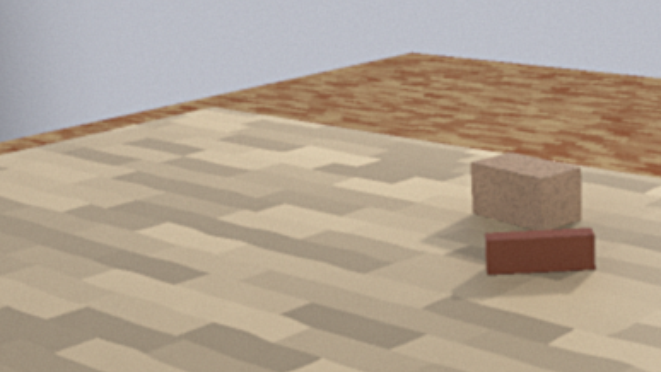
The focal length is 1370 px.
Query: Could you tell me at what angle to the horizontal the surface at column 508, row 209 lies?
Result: 90 degrees.
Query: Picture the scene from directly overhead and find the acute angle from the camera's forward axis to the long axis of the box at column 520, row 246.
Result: 85 degrees.
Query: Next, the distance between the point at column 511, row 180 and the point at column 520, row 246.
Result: 13.9 cm.
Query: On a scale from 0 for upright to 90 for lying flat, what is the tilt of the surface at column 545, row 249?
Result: 0 degrees.
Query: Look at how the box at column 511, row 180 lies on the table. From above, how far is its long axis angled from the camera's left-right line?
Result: 54 degrees.
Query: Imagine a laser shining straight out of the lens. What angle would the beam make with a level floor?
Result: 14 degrees.
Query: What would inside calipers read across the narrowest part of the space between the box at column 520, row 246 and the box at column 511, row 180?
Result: 8.8 cm.
